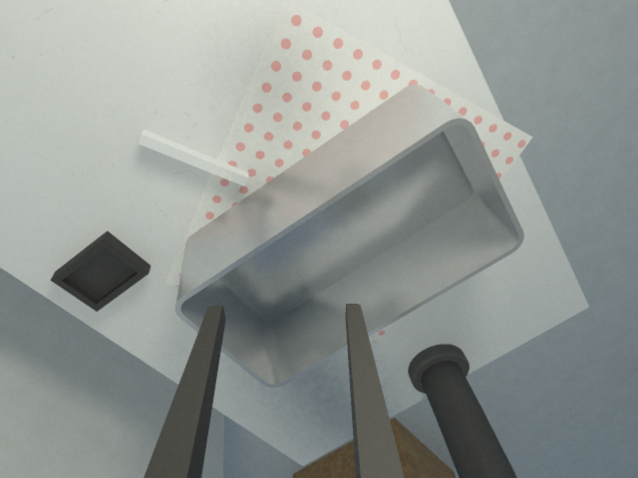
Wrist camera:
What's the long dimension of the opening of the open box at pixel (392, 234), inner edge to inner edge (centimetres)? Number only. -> 30.4
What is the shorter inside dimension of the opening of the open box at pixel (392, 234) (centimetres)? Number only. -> 15.5
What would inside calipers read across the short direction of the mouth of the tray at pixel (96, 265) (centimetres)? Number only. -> 4.6
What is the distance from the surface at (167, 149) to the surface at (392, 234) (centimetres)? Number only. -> 26.9
